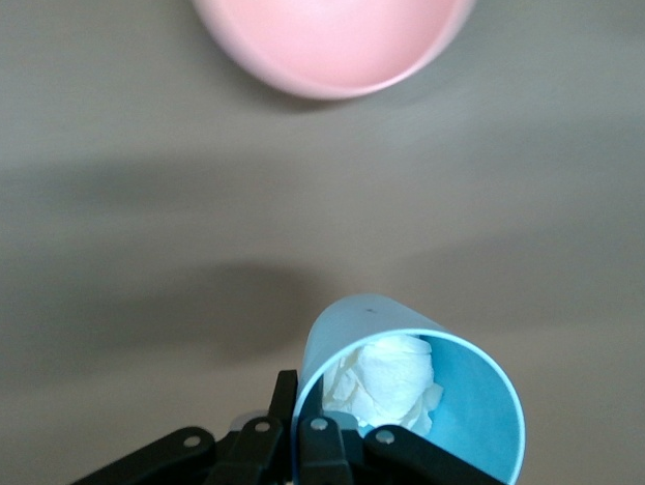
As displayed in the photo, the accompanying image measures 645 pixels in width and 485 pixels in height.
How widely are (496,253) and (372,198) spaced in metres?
0.102

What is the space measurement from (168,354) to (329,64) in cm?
22.0

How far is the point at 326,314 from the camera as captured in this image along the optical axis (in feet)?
0.699

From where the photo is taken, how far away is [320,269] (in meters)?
0.278

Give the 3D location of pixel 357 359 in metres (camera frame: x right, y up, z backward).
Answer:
(0.017, -0.055, -0.189)

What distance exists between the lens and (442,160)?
0.267m

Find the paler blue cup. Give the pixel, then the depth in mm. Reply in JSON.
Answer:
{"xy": [472, 408], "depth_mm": 171}

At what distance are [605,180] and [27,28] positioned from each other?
14.91 inches

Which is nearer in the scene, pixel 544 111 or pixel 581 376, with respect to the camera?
pixel 544 111

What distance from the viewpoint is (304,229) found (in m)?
0.270

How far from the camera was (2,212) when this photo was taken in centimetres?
24.8

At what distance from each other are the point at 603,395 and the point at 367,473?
0.328 m

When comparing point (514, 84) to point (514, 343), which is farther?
point (514, 343)

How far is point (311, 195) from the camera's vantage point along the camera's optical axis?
26.4cm

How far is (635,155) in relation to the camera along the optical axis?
280 millimetres

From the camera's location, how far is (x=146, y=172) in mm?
250

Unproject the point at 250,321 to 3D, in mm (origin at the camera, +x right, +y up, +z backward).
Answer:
(-51, -56, -283)

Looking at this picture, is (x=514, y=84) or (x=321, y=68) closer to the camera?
(x=321, y=68)
